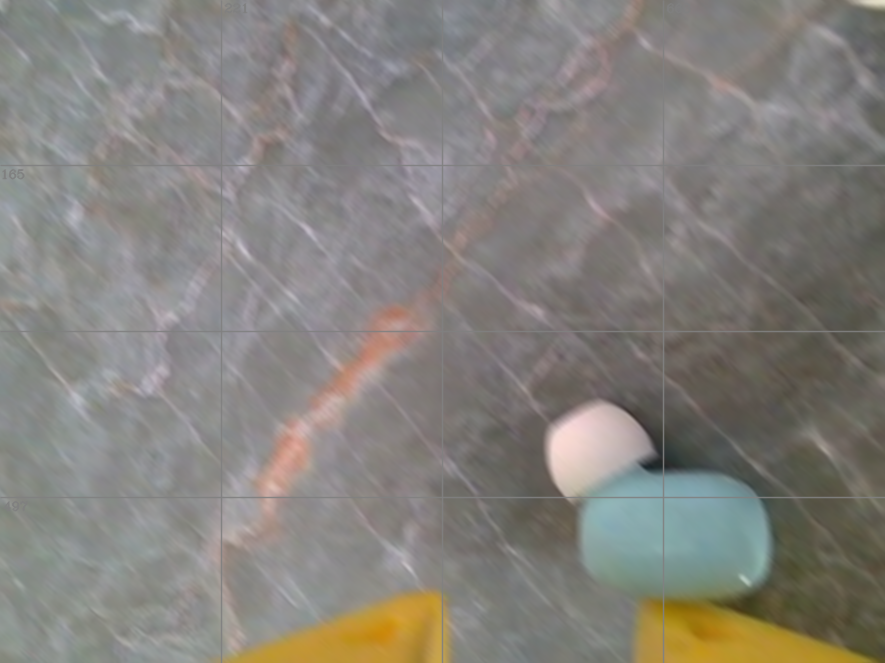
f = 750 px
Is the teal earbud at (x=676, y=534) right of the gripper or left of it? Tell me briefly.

Right!

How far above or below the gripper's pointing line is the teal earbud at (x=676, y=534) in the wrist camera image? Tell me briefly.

Estimate: 1.8 centimetres up.

